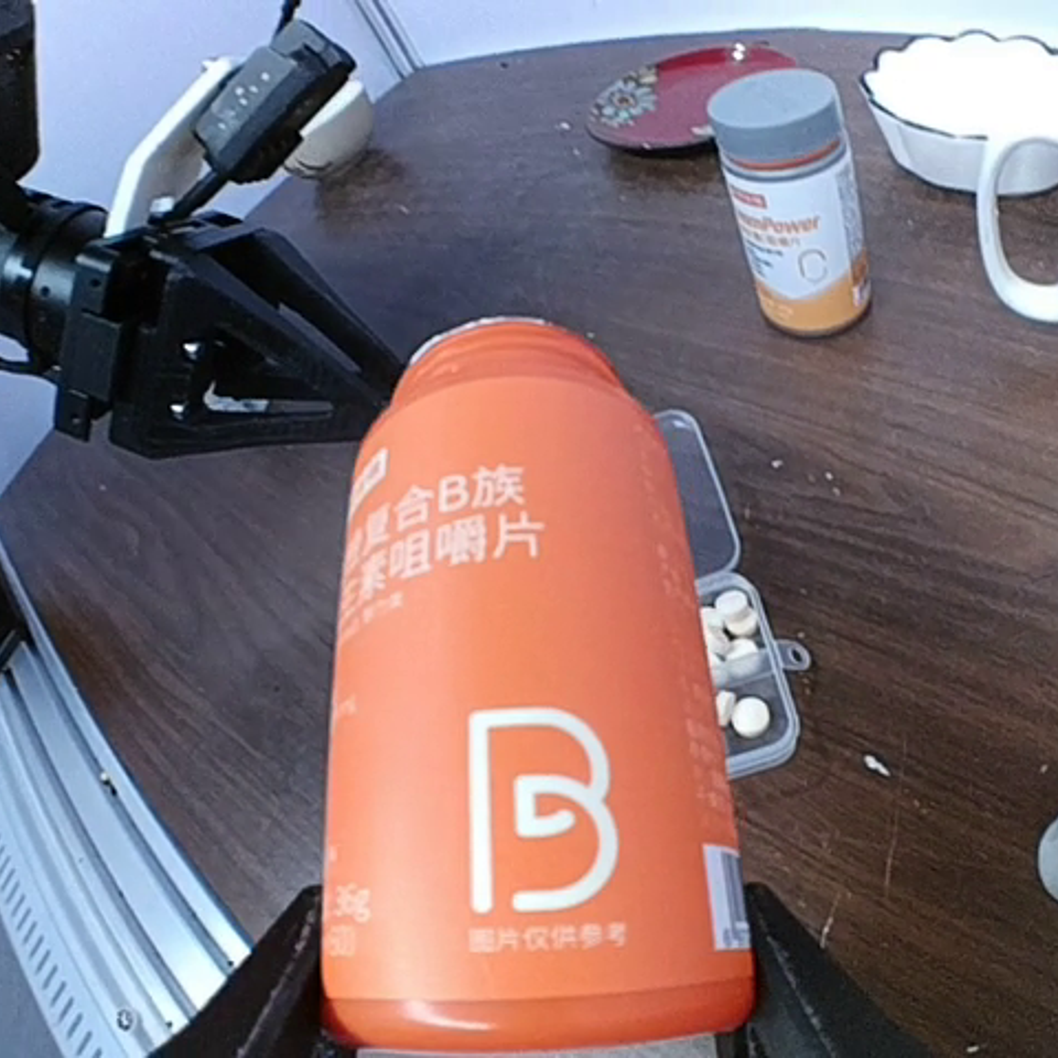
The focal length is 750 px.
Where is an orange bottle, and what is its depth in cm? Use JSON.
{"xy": [536, 882], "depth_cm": 6.4}
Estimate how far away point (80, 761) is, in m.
0.35
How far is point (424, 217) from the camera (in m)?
0.53
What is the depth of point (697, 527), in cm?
28.0
